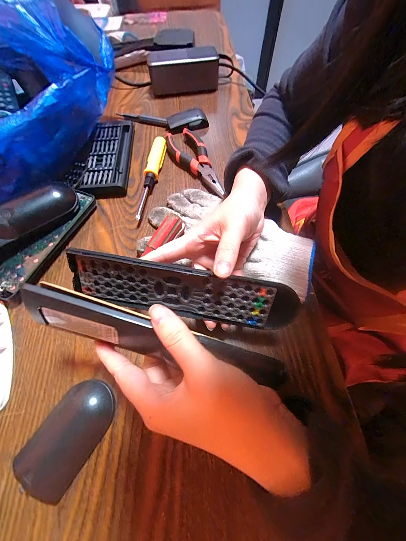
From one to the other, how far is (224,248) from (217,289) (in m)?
0.035

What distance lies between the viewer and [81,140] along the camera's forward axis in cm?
31.1

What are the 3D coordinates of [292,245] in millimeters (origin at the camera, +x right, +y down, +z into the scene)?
(103, -28, 241)

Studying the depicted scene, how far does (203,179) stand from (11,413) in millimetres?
328

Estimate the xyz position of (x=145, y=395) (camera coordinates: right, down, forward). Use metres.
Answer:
(-0.037, 0.080, 0.134)

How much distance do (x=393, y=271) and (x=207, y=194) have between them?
25.3 cm

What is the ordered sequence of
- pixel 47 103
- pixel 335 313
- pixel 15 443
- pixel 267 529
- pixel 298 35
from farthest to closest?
pixel 298 35
pixel 335 313
pixel 47 103
pixel 15 443
pixel 267 529

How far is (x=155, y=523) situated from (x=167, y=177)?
364 mm

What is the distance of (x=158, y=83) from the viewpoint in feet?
1.266

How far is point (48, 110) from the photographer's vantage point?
25.4 centimetres

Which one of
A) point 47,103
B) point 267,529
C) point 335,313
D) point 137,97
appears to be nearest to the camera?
point 267,529

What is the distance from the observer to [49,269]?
0.248 metres

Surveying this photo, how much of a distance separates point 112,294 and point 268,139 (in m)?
0.251

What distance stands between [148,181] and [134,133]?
0.420 ft

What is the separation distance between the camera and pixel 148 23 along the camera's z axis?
0.524 metres

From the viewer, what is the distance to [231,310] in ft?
0.608

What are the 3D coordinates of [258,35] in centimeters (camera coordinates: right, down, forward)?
(30.4, -130.1, 116.1)

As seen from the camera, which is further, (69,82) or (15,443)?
(69,82)

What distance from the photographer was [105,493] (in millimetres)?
162

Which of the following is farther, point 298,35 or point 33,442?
point 298,35

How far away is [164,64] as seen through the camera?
14.47 inches

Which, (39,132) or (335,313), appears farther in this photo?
(335,313)

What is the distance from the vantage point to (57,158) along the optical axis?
29.2 cm
